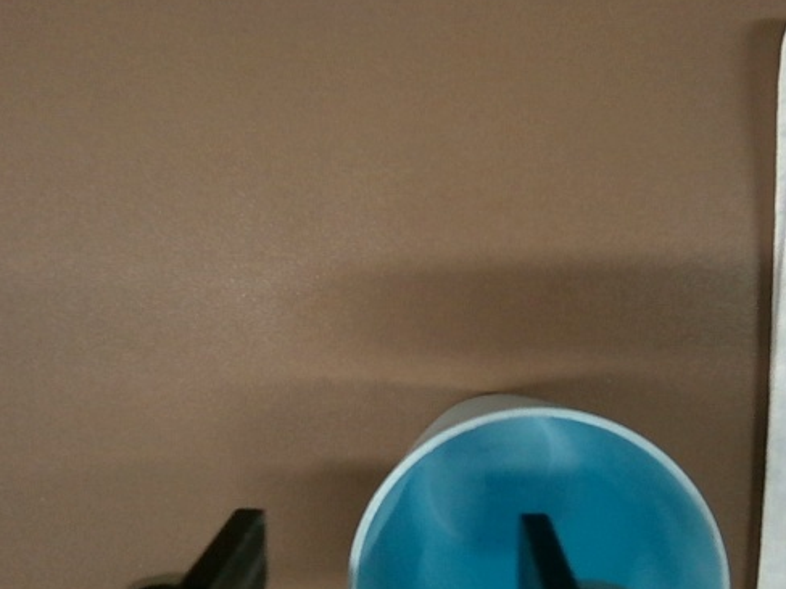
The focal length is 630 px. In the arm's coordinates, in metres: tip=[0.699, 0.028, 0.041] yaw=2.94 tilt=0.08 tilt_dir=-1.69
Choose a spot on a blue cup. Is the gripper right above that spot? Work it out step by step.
Blue cup: at (434, 556)
Spot straight below the gripper: (391, 556)
Error right in the image ≈ 0.010 m
Error up in the image ≈ -0.011 m
Image right, in the arm's axes = (cos(yaw), sin(yaw)) = (cos(2.94), sin(2.94)) = (-0.980, 0.200)
Image up, in the arm's axes = (-sin(yaw), cos(yaw)) = (-0.200, -0.980)
Move = error right * image right + error up * image up = 0.010 * (-0.980, 0.200) + (-0.011) * (-0.200, -0.980) = (-0.008, 0.013) m
Goal = tip + move = (0.699, 0.028) + (-0.008, 0.013) = (0.691, 0.041) m
Distance to move = sqrt((-0.008)^2 + 0.013^2) = 0.015 m
Lined up (within 0.02 m)? 0.015 < 0.02, so yes
